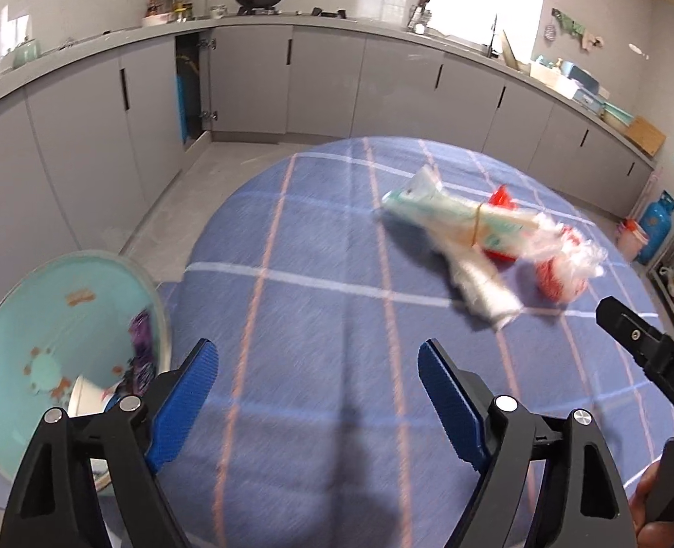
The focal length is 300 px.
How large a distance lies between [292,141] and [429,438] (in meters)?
1.802

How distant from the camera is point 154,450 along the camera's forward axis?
0.178ft

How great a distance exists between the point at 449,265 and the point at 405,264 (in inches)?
1.64

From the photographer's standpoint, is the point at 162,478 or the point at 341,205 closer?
the point at 162,478

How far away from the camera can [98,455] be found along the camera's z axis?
0.049 meters

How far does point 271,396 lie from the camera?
0.475 ft

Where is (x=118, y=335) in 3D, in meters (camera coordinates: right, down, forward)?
(-0.256, 0.075, 0.280)

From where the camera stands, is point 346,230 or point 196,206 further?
point 196,206

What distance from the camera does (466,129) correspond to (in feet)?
5.105

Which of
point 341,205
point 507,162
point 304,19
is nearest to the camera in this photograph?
point 341,205

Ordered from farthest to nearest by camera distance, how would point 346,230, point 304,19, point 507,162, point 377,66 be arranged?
point 507,162, point 377,66, point 304,19, point 346,230

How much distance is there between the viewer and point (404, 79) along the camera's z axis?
1359 millimetres

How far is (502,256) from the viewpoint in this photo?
26.5cm

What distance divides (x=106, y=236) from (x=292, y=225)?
87.8 cm

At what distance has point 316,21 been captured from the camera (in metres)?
1.116

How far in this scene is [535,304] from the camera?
23.4 centimetres

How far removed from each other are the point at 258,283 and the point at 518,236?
194mm

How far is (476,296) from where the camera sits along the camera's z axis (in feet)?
0.679

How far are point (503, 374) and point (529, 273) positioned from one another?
13.2 centimetres

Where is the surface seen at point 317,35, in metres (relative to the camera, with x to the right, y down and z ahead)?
(-0.078, -1.222, 1.182)

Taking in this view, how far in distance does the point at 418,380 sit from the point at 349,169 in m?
0.238

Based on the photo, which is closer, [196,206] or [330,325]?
[330,325]

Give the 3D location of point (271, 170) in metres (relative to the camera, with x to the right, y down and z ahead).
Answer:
(-0.067, -0.109, 0.296)
